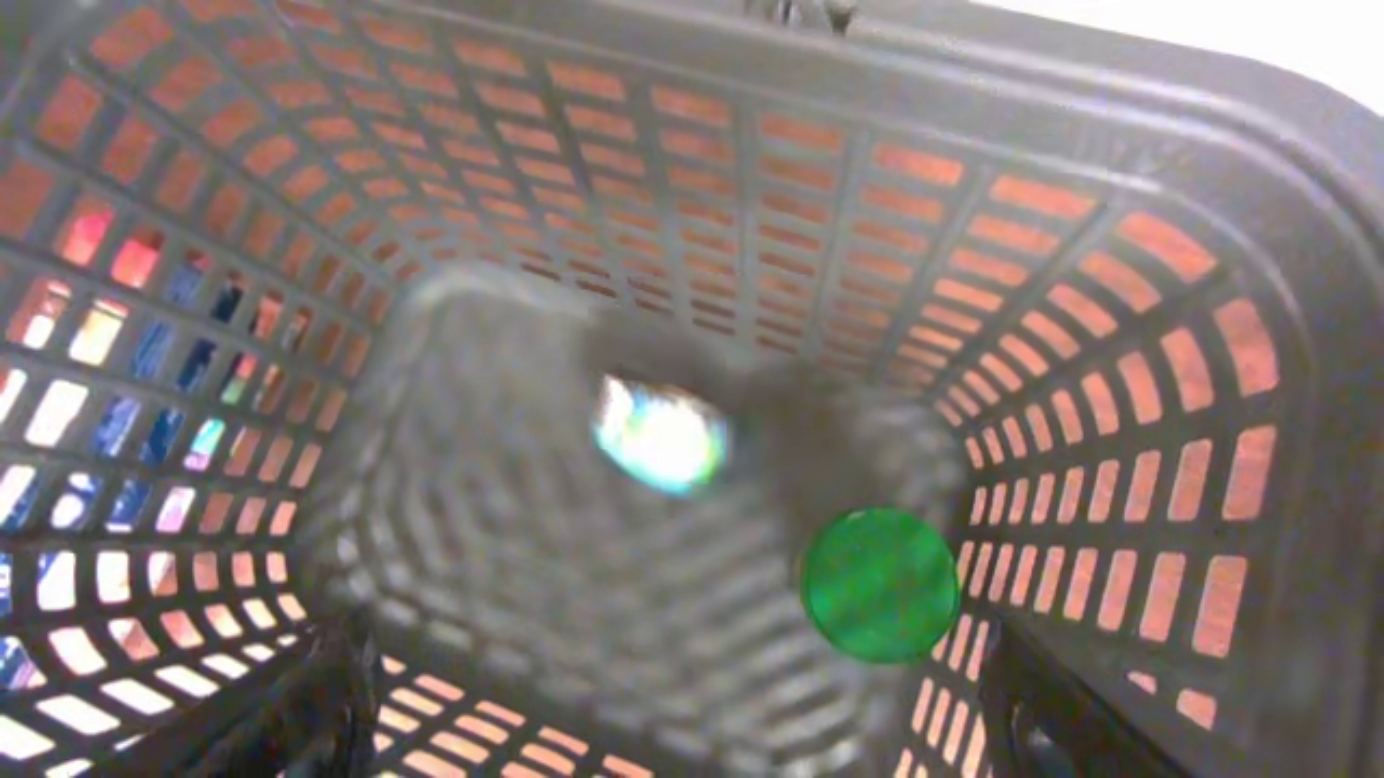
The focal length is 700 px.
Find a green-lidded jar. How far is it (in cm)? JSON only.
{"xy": [876, 565], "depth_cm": 31.6}
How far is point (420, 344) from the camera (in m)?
0.443
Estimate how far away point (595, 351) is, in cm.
42.9
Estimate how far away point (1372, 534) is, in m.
0.145
